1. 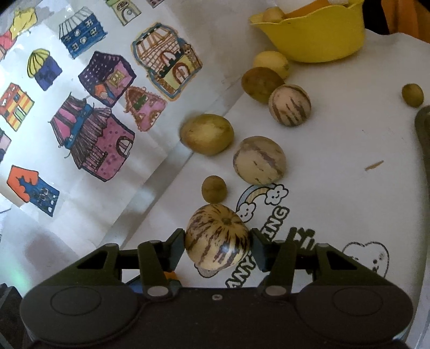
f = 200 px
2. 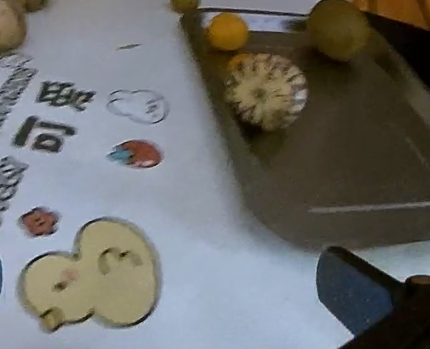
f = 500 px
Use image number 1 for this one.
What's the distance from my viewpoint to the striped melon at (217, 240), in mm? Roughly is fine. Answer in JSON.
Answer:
{"estimate_mm": 120}
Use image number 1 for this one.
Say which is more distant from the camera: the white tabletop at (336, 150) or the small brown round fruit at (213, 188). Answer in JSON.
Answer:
{"estimate": "small brown round fruit"}
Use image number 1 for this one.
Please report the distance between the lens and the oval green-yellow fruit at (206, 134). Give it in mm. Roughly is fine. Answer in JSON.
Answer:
{"estimate_mm": 231}
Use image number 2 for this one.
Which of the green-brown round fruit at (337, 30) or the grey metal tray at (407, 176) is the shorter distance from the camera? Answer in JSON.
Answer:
{"estimate": "grey metal tray"}
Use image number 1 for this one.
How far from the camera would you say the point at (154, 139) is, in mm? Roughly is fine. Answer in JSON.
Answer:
{"estimate_mm": 248}
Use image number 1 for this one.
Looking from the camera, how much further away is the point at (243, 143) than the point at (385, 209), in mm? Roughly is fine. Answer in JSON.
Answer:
{"estimate_mm": 72}
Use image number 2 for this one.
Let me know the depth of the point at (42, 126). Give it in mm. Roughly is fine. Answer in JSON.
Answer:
{"estimate_mm": 287}
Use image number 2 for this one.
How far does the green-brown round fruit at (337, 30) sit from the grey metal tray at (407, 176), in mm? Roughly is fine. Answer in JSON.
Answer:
{"estimate_mm": 159}
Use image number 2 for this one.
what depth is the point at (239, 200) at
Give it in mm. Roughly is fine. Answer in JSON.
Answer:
{"estimate_mm": 278}
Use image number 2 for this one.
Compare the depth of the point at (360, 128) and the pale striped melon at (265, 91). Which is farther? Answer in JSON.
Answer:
{"estimate": "point at (360, 128)"}
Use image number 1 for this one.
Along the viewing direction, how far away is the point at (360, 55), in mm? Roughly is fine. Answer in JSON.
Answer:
{"estimate_mm": 207}
